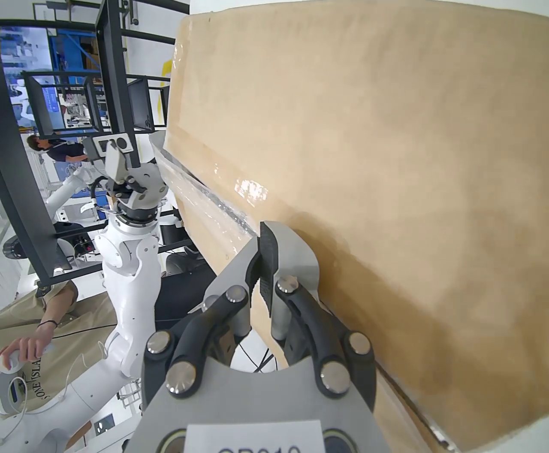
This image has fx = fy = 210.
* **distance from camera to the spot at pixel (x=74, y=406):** 362 mm
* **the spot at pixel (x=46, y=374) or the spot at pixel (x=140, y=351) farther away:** the spot at pixel (x=46, y=374)
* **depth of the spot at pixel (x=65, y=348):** 655 mm
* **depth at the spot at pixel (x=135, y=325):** 441 mm
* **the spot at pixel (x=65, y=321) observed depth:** 714 mm
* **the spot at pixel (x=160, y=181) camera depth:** 321 mm
